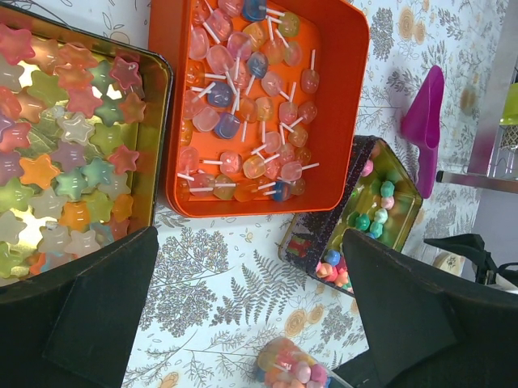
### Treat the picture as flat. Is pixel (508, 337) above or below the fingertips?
Below.

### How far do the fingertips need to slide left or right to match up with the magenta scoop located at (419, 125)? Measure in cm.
Right 22.8 centimetres.

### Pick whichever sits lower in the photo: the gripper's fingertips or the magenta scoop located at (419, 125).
The gripper's fingertips.

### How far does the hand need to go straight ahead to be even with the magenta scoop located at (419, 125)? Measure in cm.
27.1 centimetres.

